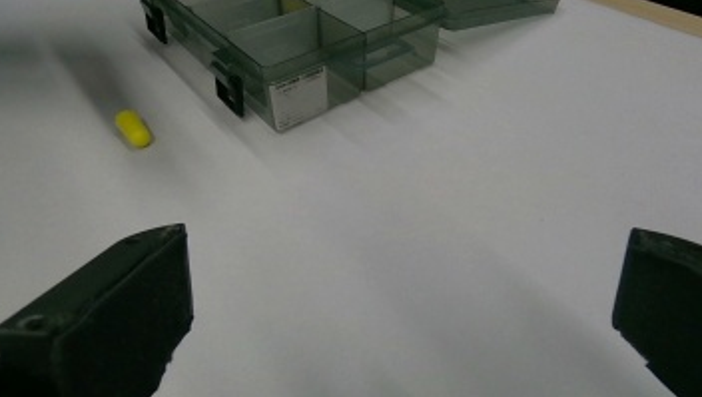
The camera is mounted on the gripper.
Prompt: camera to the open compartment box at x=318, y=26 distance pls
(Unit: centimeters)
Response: 27.6

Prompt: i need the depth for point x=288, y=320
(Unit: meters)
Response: 0.170

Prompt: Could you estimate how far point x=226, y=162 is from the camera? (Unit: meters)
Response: 0.234

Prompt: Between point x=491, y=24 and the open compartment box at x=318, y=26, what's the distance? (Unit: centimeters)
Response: 14.7

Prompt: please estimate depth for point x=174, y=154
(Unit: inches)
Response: 9.5

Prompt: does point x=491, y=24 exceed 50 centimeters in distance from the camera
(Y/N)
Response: N

